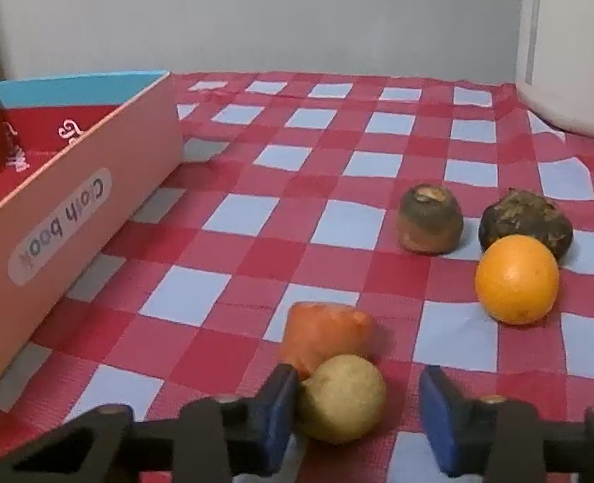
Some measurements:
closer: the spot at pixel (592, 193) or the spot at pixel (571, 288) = spot at pixel (571, 288)
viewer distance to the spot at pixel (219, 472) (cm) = 7.0
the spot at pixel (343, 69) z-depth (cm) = 48.3
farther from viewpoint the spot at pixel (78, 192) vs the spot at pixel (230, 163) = spot at pixel (230, 163)
